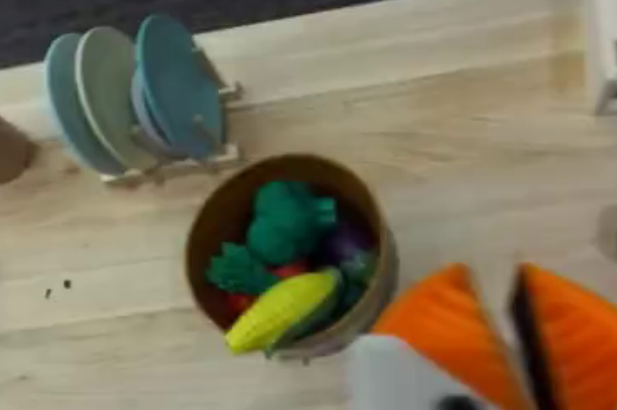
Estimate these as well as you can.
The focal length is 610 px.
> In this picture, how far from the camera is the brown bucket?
43.4 cm from the camera.
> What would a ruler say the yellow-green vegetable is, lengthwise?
8.7 cm.
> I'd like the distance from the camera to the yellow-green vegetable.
Somewhere near 37.8 cm.
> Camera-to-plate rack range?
Depth: 47.3 cm.
